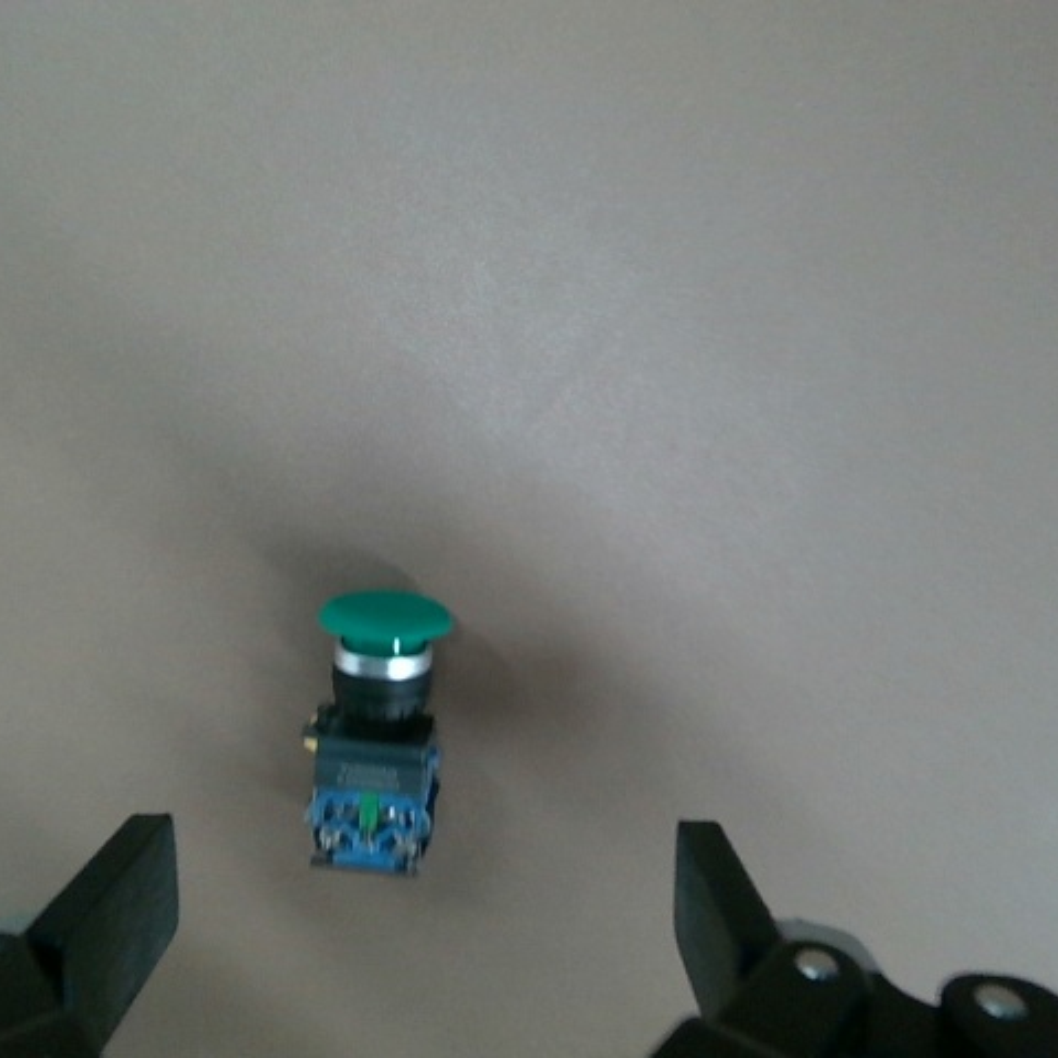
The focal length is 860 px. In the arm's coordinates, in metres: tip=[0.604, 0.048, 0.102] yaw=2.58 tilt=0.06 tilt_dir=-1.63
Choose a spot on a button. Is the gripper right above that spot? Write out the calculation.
Button: pixel (380, 728)
Going straight down, the gripper lands at: (462, 699)
Gap right in the image ≈ -0.023 m
Gap up in the image ≈ -0.001 m
Image right, in the arm's axes = (cos(yaw), sin(yaw)) = (cos(2.58), sin(2.58)) = (-0.846, 0.533)
Image up, in the arm's axes = (-sin(yaw), cos(yaw)) = (-0.533, -0.846)
Move = gap right × image right + gap up × image up = -0.023 × (-0.846, 0.533) + (-0.001) × (-0.533, -0.846) = (0.020, -0.011) m
New position = tip + move = (0.604, 0.048) + (0.020, -0.011) = (0.624, 0.037) m
Length of the move = √(0.020² + (-0.011)²) = 0.023 m
Lined up (within 0.02 m)? 0.023 ≥ 0.02, so no
